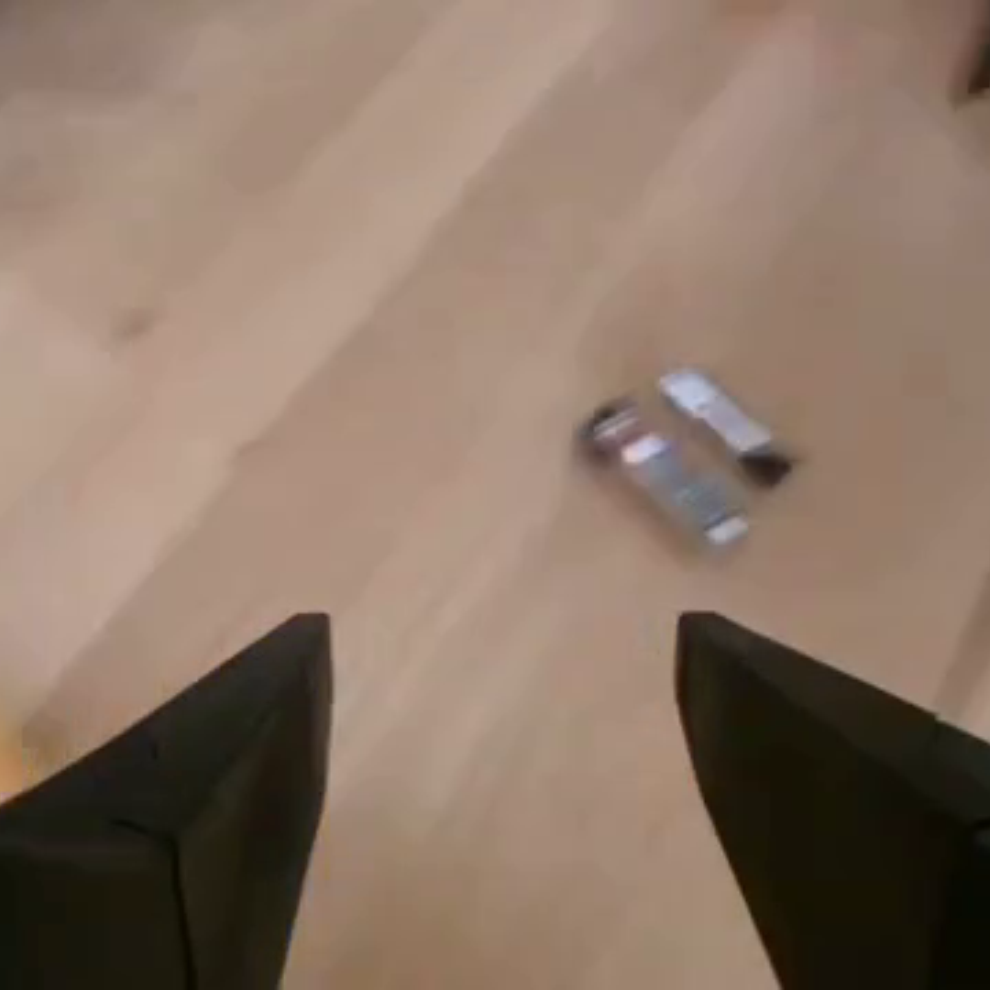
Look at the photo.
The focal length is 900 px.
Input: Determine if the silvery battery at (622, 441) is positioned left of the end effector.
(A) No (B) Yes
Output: A
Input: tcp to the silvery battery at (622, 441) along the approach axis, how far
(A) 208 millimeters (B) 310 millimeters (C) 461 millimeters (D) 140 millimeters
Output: D
